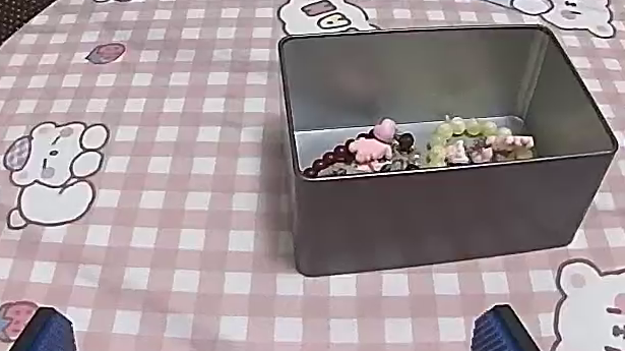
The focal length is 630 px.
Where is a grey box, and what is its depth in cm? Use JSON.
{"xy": [515, 78], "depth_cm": 32.6}
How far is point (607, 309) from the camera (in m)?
0.267
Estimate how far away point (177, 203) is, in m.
0.322
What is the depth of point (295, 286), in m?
0.286
